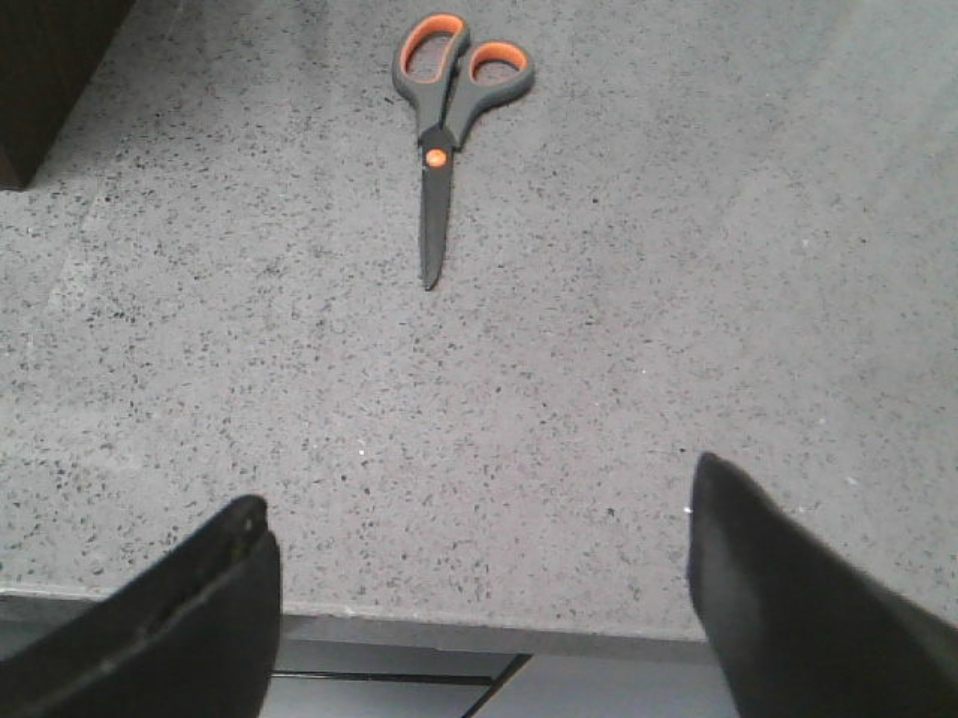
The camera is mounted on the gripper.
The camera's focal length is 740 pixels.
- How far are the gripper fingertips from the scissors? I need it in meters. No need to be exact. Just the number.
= 0.33
